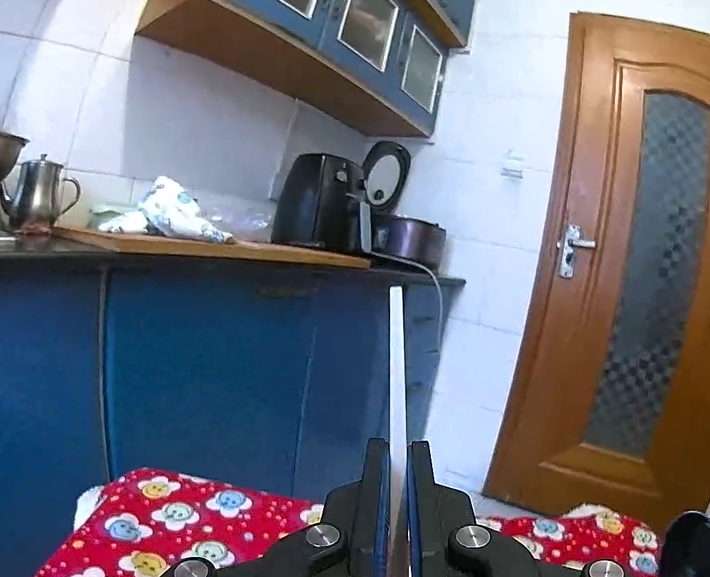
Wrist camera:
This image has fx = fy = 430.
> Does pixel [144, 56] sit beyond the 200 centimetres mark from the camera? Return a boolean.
False
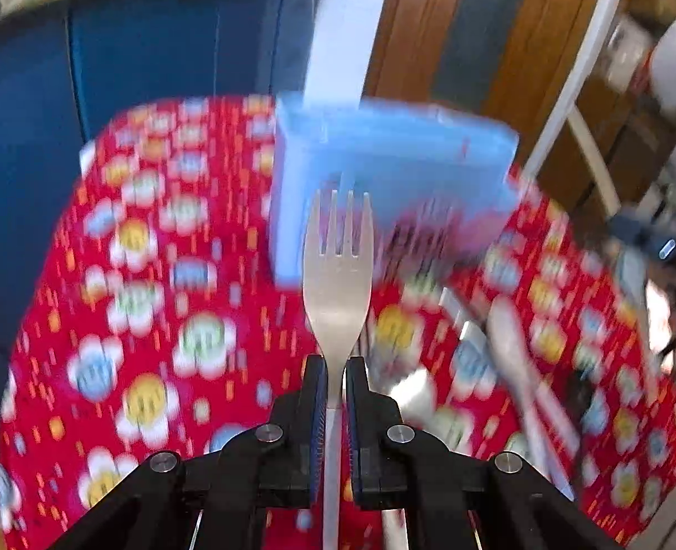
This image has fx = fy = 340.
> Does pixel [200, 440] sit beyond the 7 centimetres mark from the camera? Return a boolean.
True
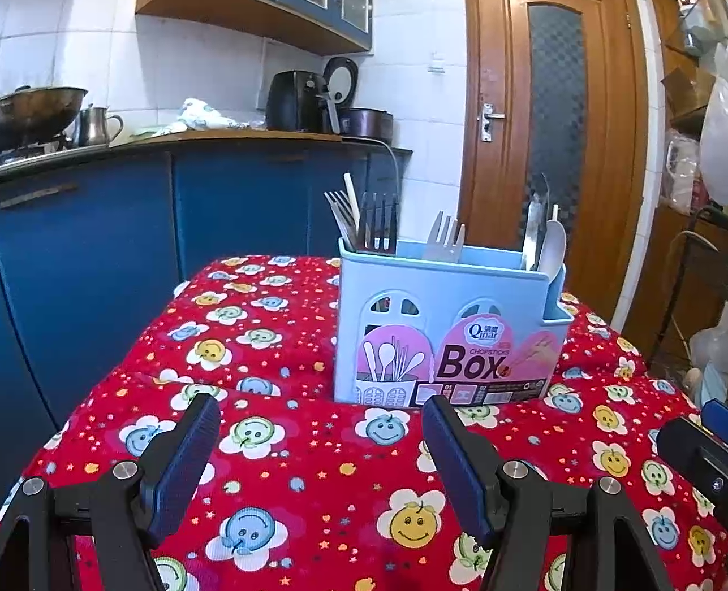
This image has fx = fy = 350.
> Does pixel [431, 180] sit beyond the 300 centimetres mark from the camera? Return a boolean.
False
